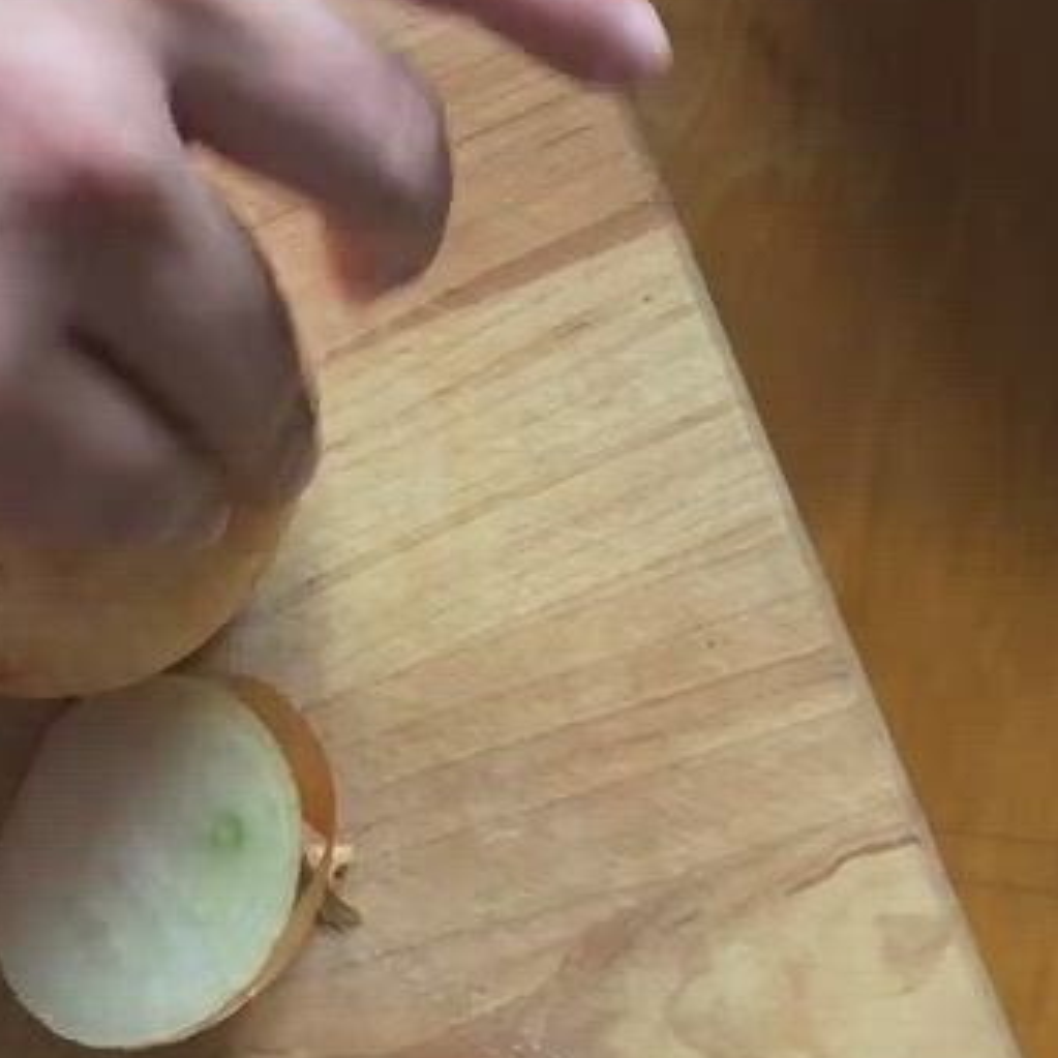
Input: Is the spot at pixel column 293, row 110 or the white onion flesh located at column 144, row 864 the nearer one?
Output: The spot at pixel column 293, row 110.
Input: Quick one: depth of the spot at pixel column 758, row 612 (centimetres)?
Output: 63.0 centimetres.
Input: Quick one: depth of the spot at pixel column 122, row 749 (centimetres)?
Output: 61.6 centimetres.
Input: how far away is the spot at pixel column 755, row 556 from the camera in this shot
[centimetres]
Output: 63.2 centimetres.
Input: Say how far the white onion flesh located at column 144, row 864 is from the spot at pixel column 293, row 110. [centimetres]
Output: 15.1 centimetres.
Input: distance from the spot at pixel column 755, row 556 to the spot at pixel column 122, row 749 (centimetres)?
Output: 10.4 centimetres.
